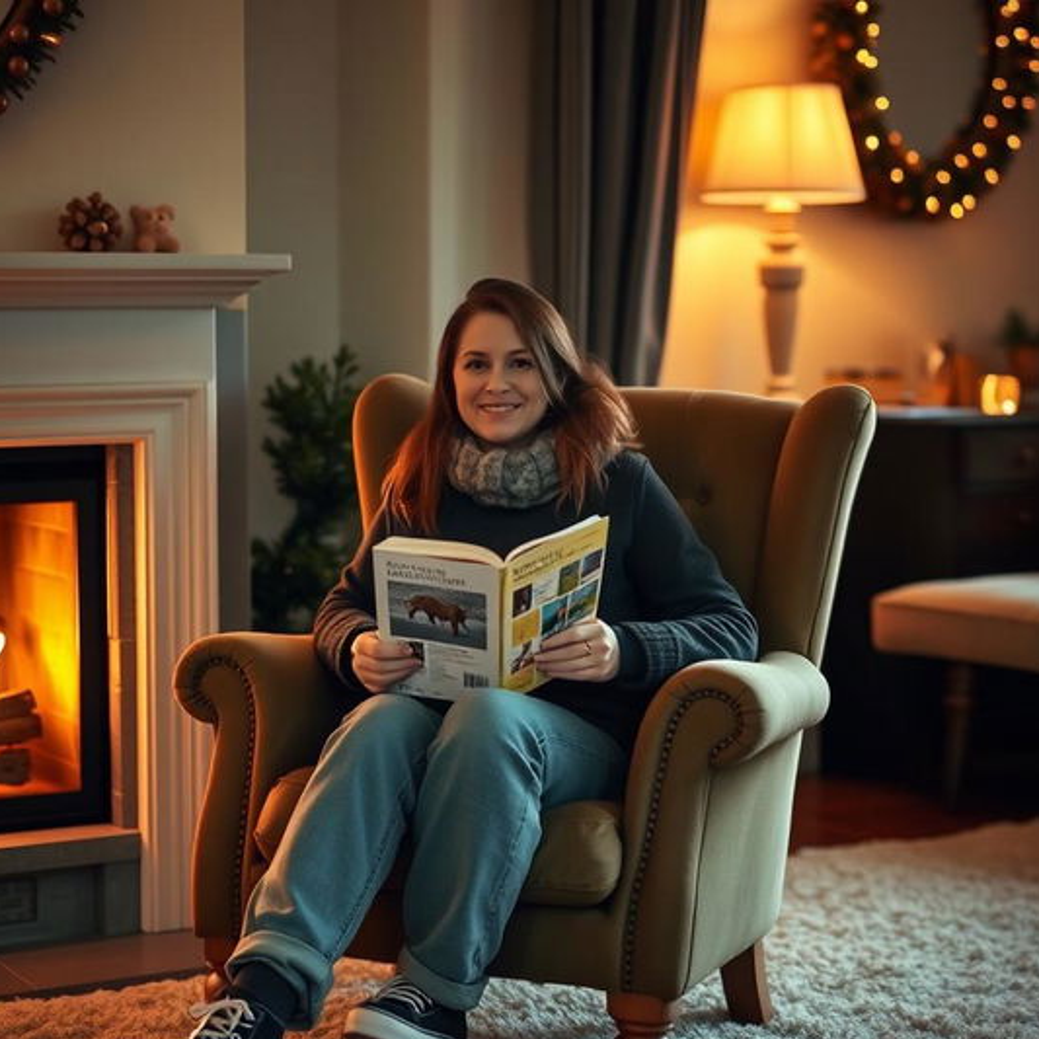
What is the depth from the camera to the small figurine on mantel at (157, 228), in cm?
332.6
